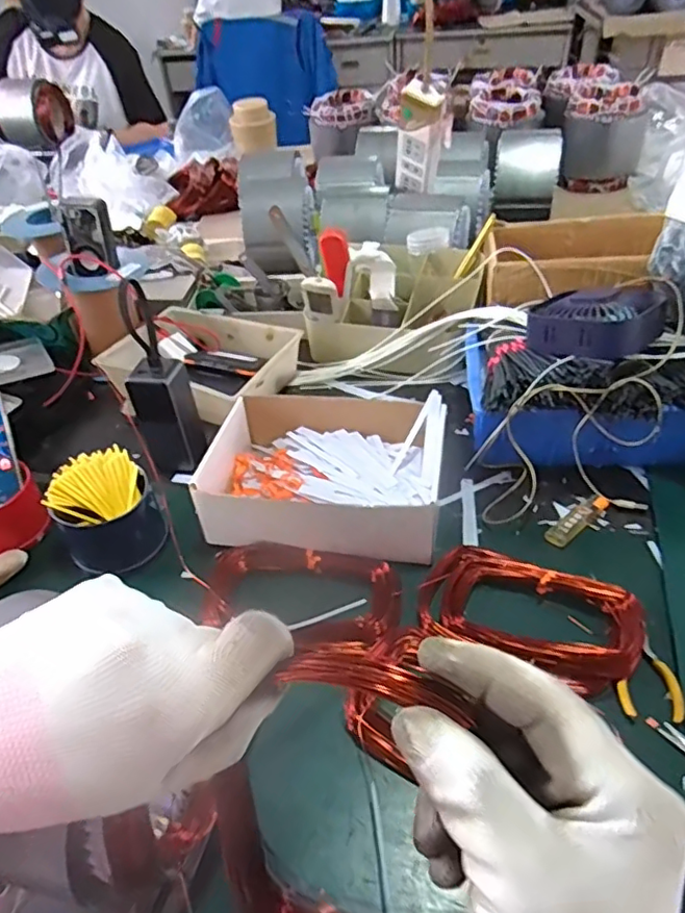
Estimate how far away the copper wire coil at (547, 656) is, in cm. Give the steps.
Edges: (429, 575), (641, 659)
Real span ≈ 20.1 cm
Span in the image = √((641 − 429)² + (659 − 575)²) = 228 px
Focal length ≈ 600 px
Distance from the camera = focal length × real span / span in the image = 600 × 20.1 / 228 = 52.9 cm
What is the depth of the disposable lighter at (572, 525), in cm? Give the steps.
Edges: (547, 543), (605, 496)
Real span ≈ 7.7 cm
Span in the image = √((605 − 547)² + (543 − 496)²) = 75 px
Distance from the camera = focal length × real span / span in the image = 600 × 7.7 / 75 = 61.6 cm
